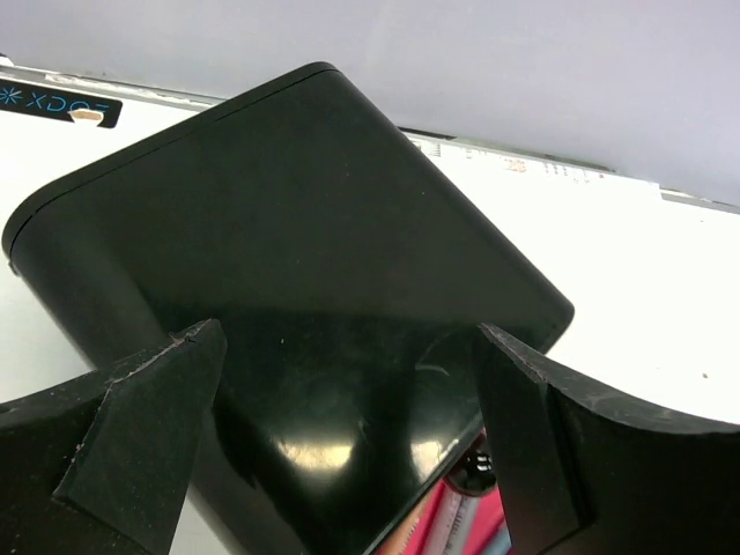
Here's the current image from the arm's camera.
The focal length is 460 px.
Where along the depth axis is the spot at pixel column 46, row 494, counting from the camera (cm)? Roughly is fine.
The camera is 7 centimetres from the spot at pixel column 46, row 494.
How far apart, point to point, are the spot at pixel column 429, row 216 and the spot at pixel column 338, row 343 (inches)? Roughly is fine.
They're about 3 inches apart.
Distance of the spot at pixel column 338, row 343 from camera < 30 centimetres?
Yes
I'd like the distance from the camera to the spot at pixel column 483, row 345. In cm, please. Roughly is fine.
The camera is 14 centimetres from the spot at pixel column 483, row 345.
